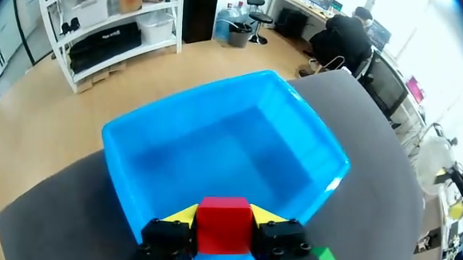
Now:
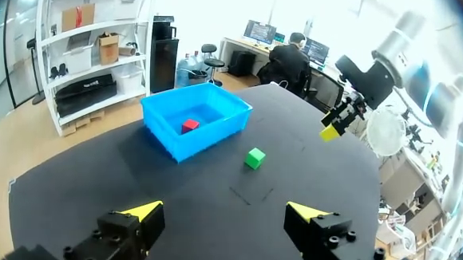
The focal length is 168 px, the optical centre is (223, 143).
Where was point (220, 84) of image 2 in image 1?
[265, 42]
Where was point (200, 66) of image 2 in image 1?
[244, 19]
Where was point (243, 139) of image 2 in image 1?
hidden
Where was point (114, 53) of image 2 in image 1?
[136, 1]
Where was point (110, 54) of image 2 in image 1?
[131, 2]
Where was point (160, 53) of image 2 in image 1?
[196, 0]
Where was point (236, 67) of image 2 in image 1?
[285, 26]
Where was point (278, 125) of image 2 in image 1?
[358, 165]
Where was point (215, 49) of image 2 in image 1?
[262, 2]
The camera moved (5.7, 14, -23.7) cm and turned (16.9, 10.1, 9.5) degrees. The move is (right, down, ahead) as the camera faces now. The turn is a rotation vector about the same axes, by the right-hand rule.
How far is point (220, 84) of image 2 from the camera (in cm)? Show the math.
In image 1: (265, 42)
Lens distortion: too large to triangulate
Depth by eye: about 245.5 cm
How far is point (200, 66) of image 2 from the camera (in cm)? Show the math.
In image 1: (244, 19)
Lens distortion: too large to triangulate
Depth by eye: about 218.5 cm
